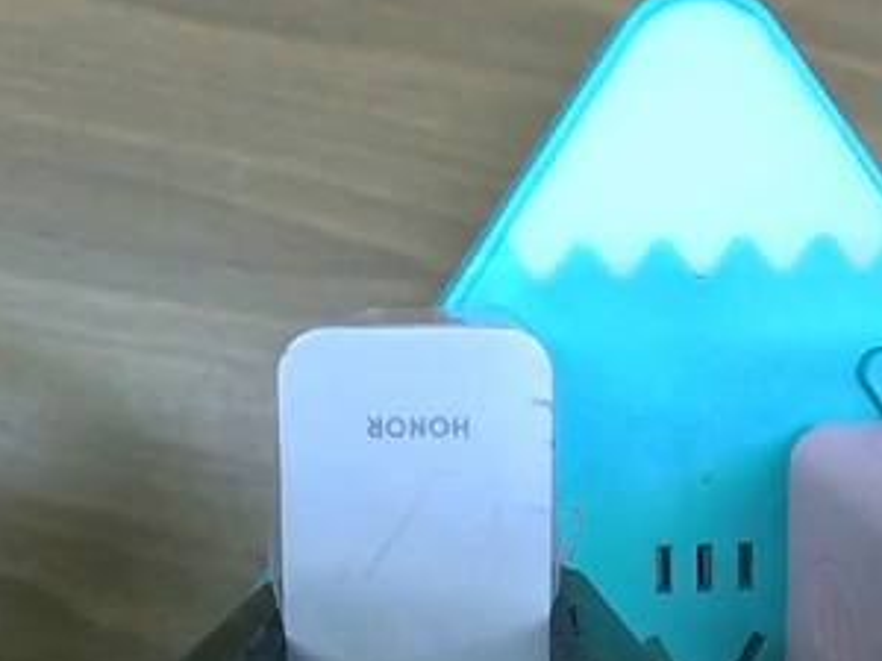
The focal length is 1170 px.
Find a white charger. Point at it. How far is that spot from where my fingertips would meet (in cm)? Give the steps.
Where the fingertips would meet: at (426, 602), depth: about 14.9 cm
White charger: at (413, 539), depth: about 12.3 cm
Forward = object depth - fingertip depth = 12.3 - 14.9 = -2.6 cm
Right of the fingertips: about 0.0 cm
Down from the fingertips: about -1.0 cm
Distance = sqrt(forward^2 + right^2 + down^2) = sqrt((-2.6)^2 + 0.0^2 + (-1.0)^2) = 2.8 cm
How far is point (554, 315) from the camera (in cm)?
17.4
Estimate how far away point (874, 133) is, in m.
0.216
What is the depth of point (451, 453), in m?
0.122
